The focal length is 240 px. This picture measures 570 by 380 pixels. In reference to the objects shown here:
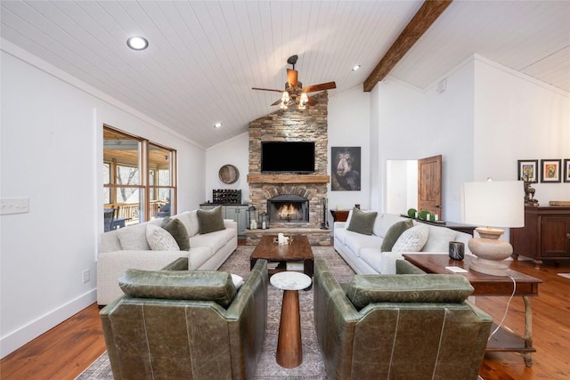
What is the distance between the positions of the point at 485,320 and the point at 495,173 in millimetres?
4159

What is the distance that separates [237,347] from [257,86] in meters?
3.86

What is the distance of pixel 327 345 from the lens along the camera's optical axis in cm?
142

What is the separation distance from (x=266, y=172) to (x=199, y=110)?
7.11 feet

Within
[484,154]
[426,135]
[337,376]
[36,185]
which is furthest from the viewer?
[426,135]

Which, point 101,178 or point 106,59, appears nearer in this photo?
point 106,59

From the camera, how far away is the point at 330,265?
380 cm

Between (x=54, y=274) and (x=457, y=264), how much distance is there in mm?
3477

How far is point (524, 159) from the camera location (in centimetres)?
420

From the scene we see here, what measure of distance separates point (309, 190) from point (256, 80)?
2.84 metres

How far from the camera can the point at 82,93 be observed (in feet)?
8.11

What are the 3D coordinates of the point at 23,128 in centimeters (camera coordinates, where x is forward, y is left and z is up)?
(192, 209, 49)

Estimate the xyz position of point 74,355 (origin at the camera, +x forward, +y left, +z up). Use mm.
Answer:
(1804, 1577, -1240)

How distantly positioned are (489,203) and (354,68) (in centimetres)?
408

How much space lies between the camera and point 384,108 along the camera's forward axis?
18.6ft

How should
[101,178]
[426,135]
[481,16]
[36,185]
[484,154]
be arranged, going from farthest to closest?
1. [426,135]
2. [484,154]
3. [481,16]
4. [101,178]
5. [36,185]

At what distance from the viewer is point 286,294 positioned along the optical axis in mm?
1698

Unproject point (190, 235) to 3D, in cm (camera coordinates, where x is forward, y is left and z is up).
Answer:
(383, 151, -72)

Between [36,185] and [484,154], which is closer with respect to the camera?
[36,185]

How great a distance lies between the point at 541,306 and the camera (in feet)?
8.37

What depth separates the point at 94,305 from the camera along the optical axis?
8.35ft

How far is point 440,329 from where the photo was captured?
1.13m

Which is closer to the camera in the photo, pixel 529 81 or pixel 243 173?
pixel 529 81
